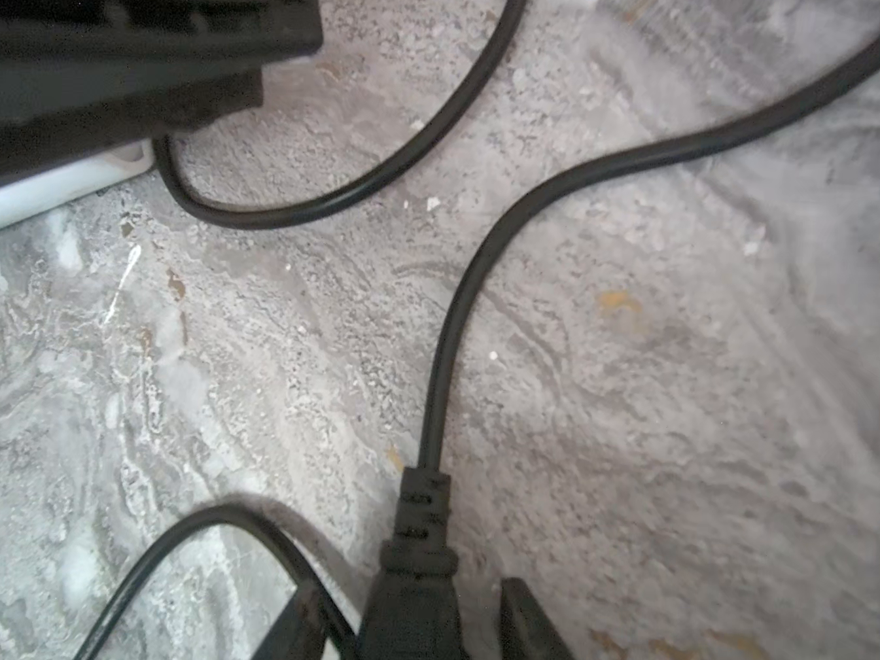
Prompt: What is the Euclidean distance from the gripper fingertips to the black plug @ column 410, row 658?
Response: That's about 0.013 metres.

